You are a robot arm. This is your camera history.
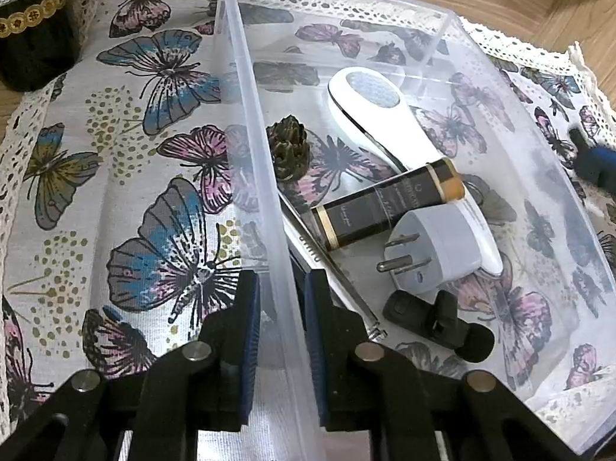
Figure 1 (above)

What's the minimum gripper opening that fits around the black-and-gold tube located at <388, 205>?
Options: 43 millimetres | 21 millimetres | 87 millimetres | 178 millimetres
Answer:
21 millimetres
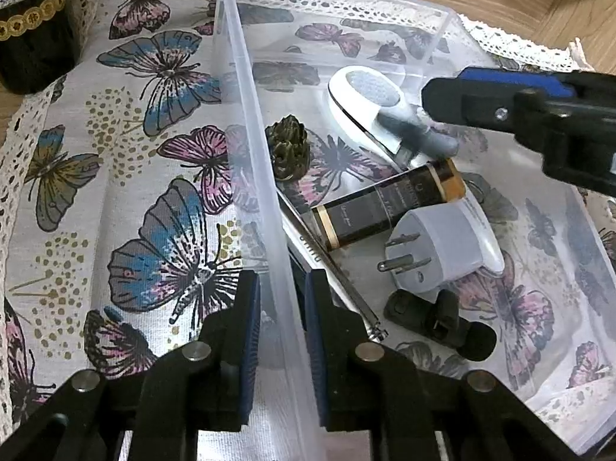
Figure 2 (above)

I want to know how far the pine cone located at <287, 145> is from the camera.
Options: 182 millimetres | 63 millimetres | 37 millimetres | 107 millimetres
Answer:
182 millimetres
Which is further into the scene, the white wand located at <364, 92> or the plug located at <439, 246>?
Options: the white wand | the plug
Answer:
the white wand
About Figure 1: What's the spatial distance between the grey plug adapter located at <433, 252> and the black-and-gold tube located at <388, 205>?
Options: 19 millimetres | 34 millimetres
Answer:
34 millimetres
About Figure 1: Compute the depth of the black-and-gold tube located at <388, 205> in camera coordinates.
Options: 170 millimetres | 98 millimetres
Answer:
170 millimetres
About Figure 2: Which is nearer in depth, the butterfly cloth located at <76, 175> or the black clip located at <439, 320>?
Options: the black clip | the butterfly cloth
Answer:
the black clip
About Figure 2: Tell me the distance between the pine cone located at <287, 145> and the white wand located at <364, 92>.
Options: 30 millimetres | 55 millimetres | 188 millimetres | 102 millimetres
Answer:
55 millimetres
